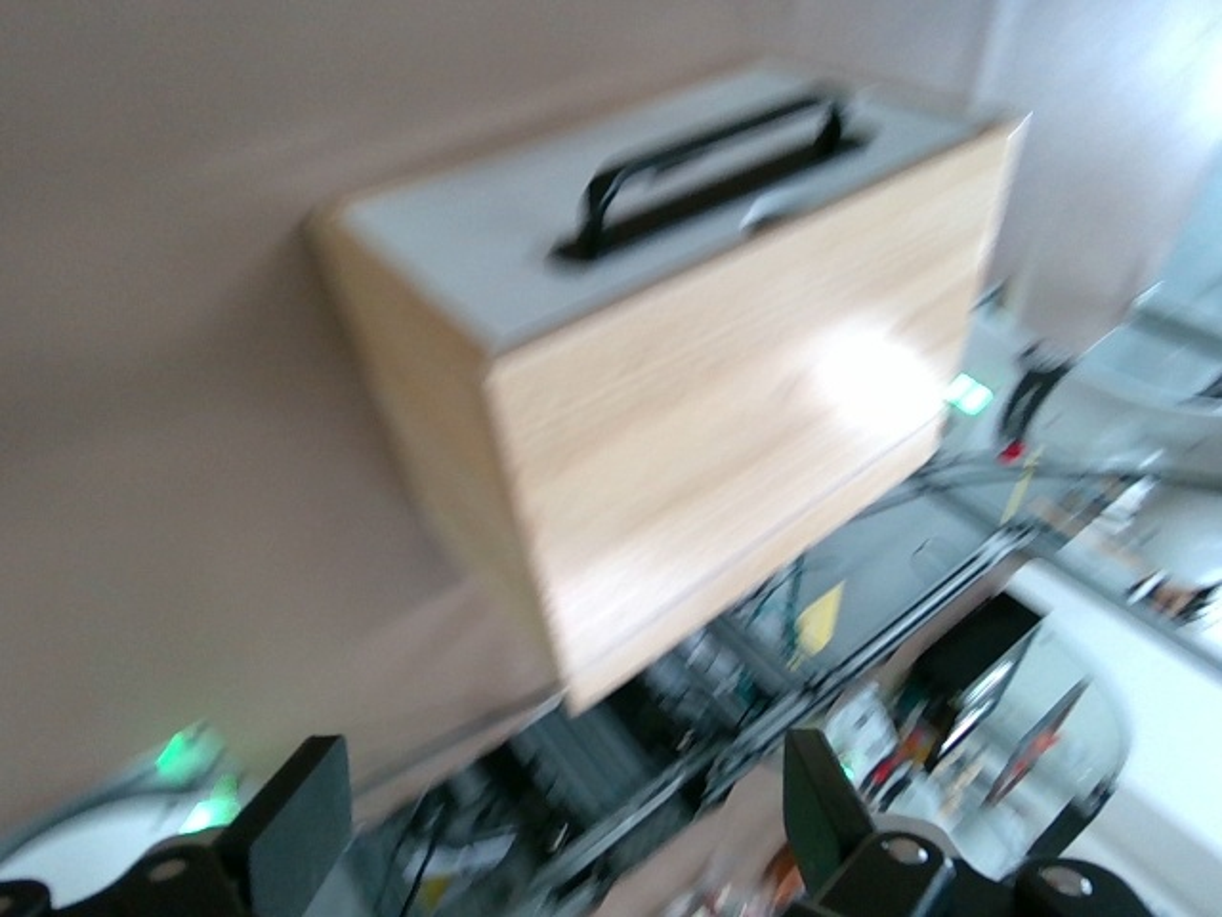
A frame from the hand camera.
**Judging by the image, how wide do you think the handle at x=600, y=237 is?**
4 centimetres wide.

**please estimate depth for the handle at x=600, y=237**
It's about 36 centimetres away.

